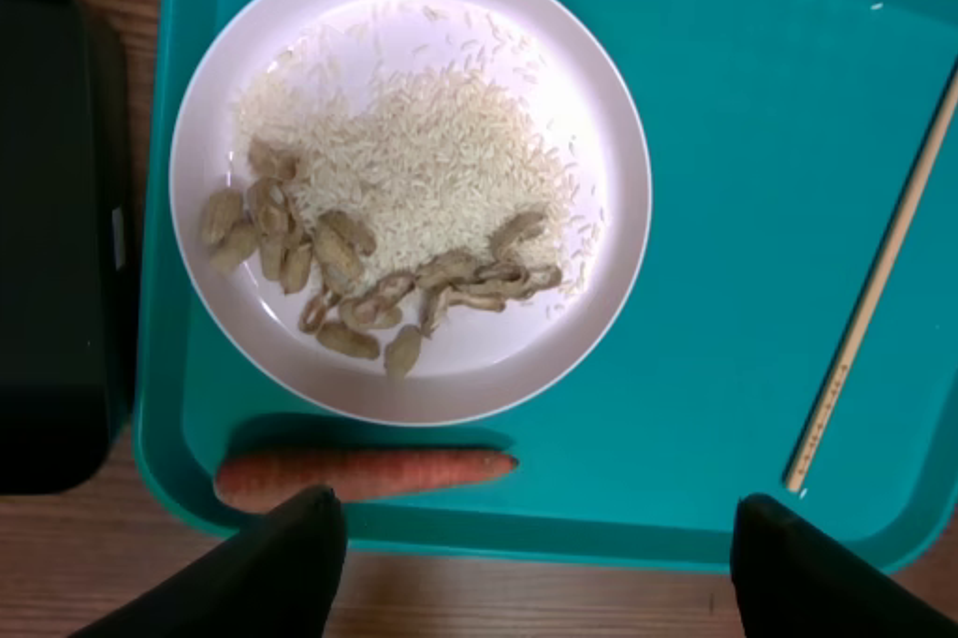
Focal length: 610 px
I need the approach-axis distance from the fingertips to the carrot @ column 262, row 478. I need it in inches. Roughly 4.9 in.
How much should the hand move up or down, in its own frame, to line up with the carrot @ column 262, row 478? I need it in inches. Down by 4.1 in.
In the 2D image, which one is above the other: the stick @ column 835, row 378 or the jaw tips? The stick @ column 835, row 378.
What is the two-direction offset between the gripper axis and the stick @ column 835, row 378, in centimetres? Right by 15.4 cm, down by 10.2 cm.
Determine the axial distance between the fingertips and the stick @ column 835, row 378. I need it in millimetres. Roughly 196 mm.
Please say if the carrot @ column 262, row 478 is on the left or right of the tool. Left.
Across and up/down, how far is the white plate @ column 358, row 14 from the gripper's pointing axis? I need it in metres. Left by 0.070 m, up by 0.070 m.
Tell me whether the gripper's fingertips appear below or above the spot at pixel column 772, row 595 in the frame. Above.
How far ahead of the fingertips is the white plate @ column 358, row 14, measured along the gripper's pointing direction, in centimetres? Roughly 18.8 cm.
